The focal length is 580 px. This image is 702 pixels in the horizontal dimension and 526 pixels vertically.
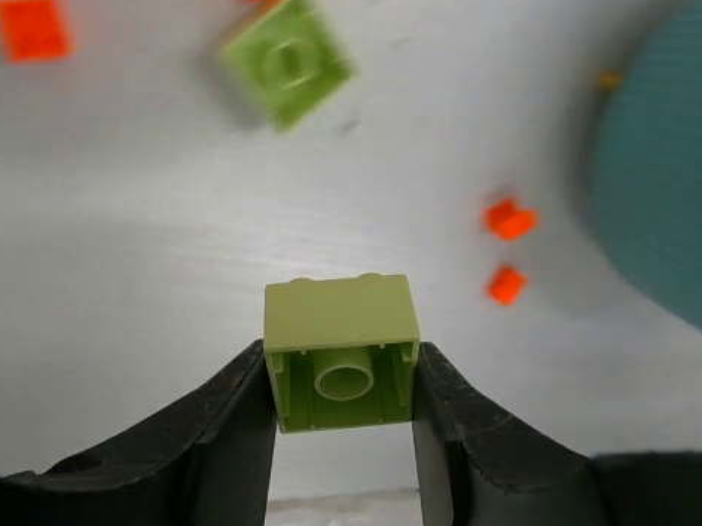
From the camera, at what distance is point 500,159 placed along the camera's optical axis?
0.246 m

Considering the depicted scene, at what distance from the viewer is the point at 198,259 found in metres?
0.218

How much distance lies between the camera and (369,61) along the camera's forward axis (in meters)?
0.211

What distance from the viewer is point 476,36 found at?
0.724 feet

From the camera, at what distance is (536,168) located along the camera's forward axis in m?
0.254

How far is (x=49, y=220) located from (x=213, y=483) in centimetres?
14.6

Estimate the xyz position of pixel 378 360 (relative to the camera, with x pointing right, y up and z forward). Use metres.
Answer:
(0.006, -0.023, 0.134)

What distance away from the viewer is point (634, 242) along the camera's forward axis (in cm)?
23.0

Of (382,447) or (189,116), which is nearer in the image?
(189,116)

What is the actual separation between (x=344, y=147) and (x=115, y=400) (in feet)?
0.437

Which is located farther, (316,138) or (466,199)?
(466,199)

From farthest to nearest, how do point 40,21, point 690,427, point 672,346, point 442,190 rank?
point 690,427
point 672,346
point 442,190
point 40,21

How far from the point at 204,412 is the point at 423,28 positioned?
168 mm

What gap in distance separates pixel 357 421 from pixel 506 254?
0.156 meters

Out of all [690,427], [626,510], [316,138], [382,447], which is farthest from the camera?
[690,427]

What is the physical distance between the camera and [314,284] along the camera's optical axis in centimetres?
12.9

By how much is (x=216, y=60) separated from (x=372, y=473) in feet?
0.687

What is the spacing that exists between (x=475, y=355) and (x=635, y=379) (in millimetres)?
124

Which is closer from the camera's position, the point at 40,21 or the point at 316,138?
the point at 40,21

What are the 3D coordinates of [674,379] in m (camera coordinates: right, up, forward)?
(0.203, -0.073, 0.355)

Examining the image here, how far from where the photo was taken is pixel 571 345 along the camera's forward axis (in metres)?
0.309

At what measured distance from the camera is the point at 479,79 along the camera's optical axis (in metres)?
0.228

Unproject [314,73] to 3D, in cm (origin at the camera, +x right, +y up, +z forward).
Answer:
(-1.1, 5.9, 18.5)
